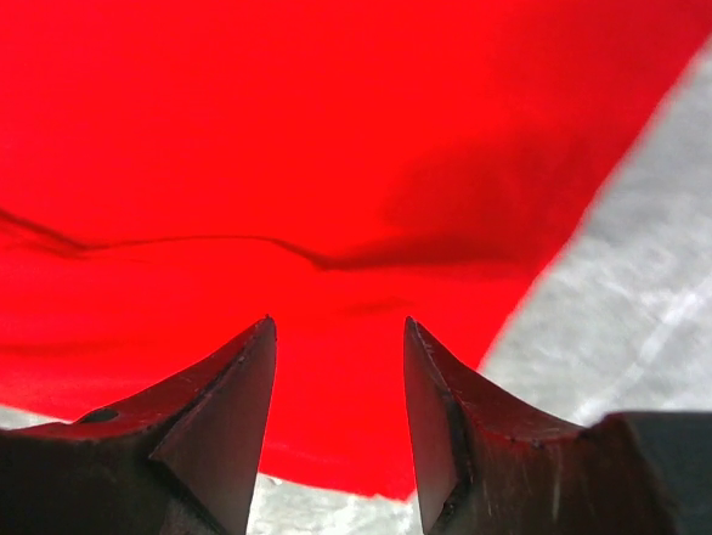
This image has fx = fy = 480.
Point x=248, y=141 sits 18 centimeters from the camera.
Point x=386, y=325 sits 21 centimeters from the camera.
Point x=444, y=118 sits 17 centimeters from the camera.
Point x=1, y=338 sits 22 centimeters from the camera.
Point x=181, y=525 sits 7 centimeters from the camera.
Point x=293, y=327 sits 21 centimeters from the camera.
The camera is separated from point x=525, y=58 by 16 centimeters.
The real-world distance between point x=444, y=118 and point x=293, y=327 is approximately 11 centimeters.
